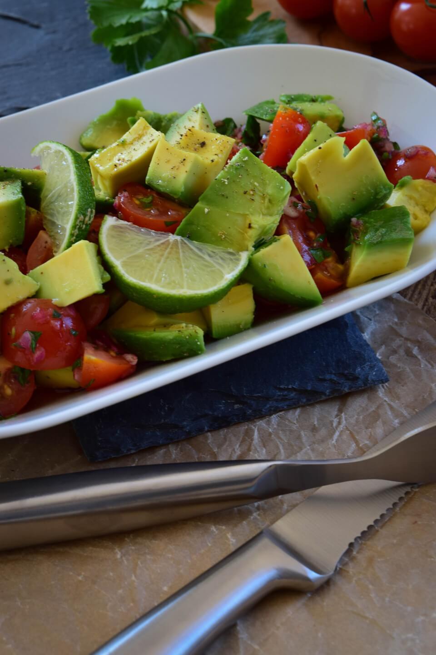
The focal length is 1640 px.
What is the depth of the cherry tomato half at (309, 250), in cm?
56.7
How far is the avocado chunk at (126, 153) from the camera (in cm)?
57.0
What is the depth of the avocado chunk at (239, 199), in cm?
55.2
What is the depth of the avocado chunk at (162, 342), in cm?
53.7
